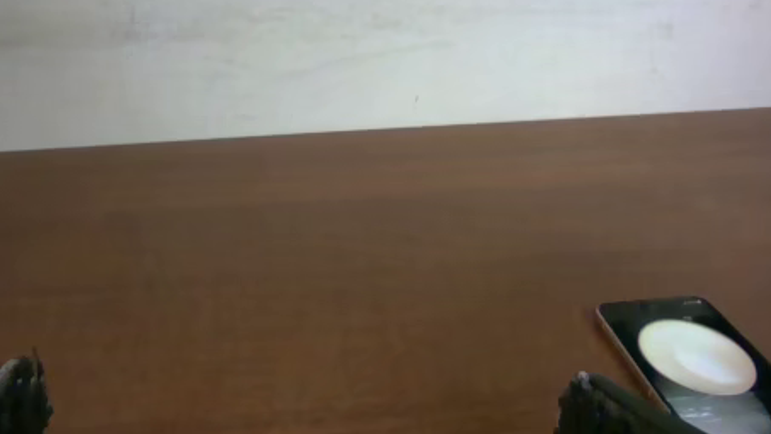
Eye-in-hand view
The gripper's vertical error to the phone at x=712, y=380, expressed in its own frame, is 145 mm down.
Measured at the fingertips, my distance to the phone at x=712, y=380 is 303 mm.
